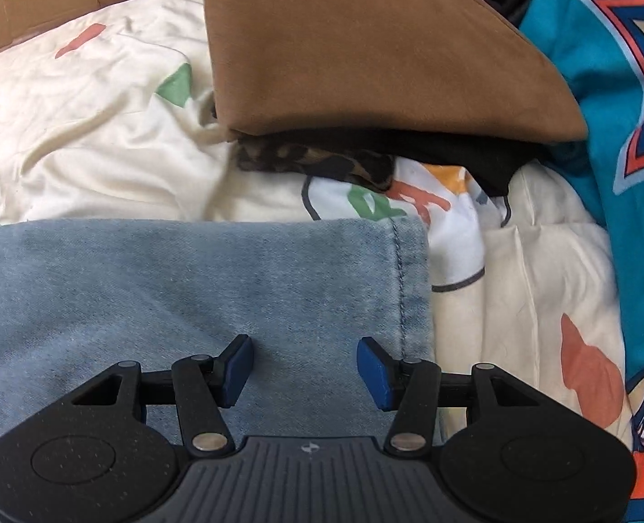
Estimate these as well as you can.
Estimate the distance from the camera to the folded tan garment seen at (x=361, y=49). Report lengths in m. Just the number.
0.160
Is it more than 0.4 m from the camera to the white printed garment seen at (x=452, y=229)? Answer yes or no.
No.
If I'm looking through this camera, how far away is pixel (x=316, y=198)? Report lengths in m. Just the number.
0.184
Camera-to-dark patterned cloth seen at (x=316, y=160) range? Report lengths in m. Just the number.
0.178
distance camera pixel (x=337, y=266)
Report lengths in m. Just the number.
0.162
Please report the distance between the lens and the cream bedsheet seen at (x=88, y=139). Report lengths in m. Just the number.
0.187
